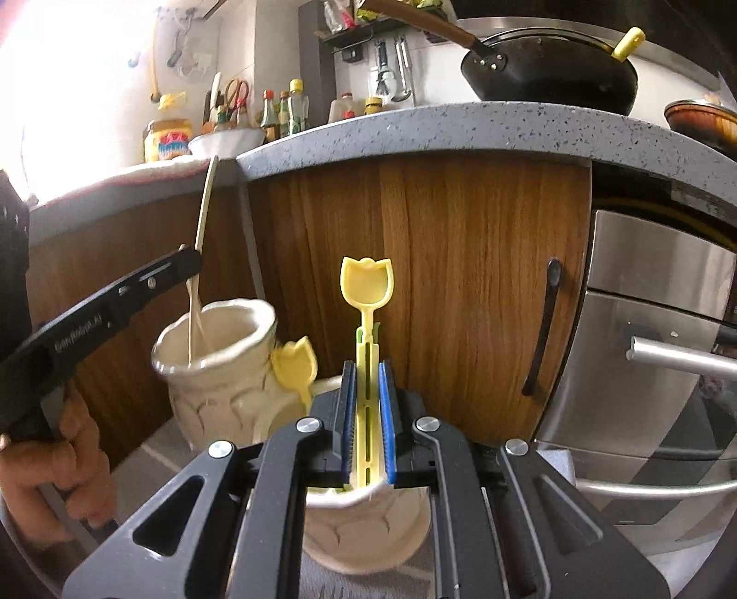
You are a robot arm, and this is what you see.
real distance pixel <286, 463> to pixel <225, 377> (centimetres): 8.0
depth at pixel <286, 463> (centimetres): 6.1
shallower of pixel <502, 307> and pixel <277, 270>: pixel <502, 307>
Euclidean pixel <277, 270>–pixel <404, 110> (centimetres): 31.3
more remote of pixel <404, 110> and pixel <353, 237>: pixel <353, 237>
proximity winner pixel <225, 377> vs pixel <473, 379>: pixel <225, 377>
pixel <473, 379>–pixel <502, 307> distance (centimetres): 10.1
